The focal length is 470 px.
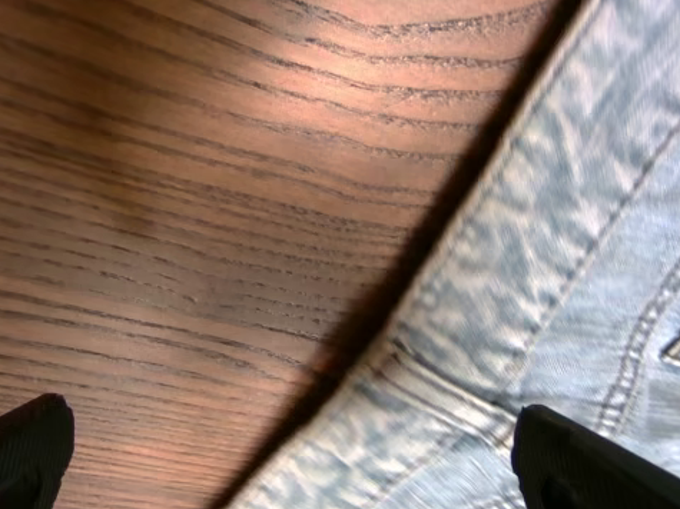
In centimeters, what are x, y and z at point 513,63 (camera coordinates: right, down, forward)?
(4.4, -4.9, 12.3)

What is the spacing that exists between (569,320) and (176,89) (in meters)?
0.14

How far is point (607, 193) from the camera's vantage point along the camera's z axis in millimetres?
146

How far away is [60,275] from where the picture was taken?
121 mm

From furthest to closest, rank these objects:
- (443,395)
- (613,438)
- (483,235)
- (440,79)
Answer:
(613,438) > (443,395) > (483,235) > (440,79)

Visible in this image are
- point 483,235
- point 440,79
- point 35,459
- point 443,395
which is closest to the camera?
point 35,459

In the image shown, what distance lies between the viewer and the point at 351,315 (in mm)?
146

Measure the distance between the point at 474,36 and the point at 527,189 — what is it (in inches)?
1.81

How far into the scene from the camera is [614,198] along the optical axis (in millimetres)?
147

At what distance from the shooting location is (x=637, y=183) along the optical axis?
146mm

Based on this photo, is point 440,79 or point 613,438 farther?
point 613,438

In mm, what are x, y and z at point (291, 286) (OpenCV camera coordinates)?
(-15, 10, 137)

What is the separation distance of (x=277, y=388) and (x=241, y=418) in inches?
0.68

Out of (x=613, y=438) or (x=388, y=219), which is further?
(x=613, y=438)

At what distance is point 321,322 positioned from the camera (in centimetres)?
14.5

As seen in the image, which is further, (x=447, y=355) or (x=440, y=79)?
(x=447, y=355)

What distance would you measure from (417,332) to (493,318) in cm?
2.6

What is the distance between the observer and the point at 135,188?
0.12 m

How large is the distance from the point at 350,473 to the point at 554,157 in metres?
0.13

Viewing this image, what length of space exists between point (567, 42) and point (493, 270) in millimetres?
65

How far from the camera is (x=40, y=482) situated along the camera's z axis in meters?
0.08

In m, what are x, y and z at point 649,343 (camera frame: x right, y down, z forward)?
(0.110, 0.032, 0.176)

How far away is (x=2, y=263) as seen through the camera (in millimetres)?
117
